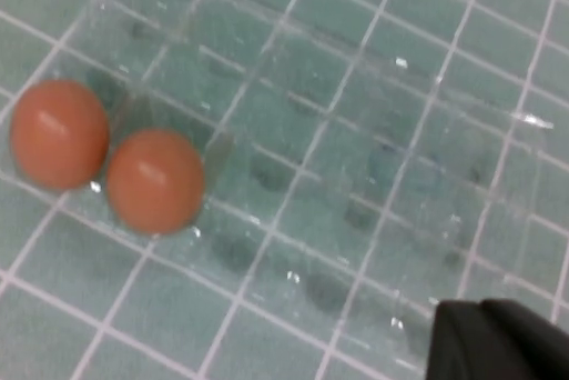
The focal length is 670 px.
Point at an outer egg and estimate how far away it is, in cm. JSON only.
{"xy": [60, 135], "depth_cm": 28.1}
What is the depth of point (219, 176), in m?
0.342
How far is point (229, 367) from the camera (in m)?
0.303
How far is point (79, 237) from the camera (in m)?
0.316
